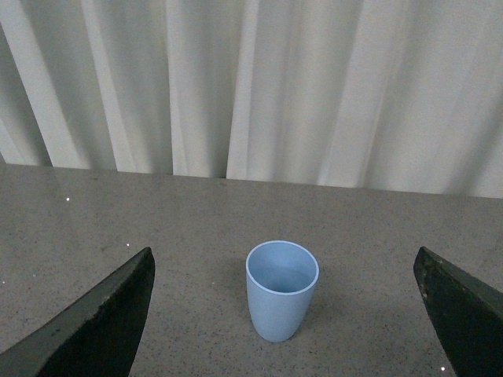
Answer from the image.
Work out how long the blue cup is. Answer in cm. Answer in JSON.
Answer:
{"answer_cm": 11.2}
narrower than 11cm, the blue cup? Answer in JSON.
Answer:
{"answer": true}
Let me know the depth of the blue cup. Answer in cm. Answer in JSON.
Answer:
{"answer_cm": 38.4}
